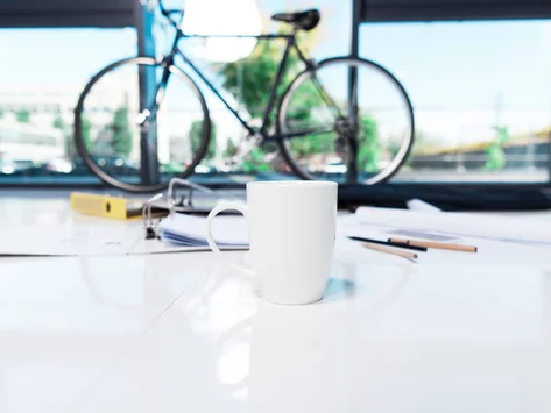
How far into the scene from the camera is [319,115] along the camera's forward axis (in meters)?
2.05

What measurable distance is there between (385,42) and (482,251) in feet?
5.45

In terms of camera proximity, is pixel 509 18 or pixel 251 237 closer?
pixel 251 237

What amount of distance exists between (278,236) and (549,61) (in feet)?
7.36

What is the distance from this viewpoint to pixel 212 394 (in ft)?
0.94

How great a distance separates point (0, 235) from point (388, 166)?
1.58 metres

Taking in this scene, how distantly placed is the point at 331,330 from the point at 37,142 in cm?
239

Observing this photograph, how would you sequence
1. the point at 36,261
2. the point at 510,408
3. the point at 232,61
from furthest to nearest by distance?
the point at 232,61, the point at 36,261, the point at 510,408

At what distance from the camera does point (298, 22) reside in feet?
5.89

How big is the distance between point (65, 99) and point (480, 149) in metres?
2.18

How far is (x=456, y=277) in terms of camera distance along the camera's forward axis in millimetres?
572

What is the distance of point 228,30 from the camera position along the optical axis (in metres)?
1.87

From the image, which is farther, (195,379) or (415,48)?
(415,48)

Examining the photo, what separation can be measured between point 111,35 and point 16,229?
1.54 m

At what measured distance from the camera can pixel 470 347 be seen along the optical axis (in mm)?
353

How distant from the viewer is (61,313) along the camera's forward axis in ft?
1.46

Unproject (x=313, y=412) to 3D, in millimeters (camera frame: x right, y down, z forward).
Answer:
(24, 128, 266)

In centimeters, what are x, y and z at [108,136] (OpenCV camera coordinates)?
(-82, -34, 215)

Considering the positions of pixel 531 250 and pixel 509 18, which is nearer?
pixel 531 250

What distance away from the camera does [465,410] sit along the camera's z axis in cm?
27

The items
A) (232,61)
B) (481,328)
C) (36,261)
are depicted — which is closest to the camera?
(481,328)

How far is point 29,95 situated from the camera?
2.26m

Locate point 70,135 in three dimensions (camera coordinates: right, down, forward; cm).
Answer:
(-107, -37, 228)
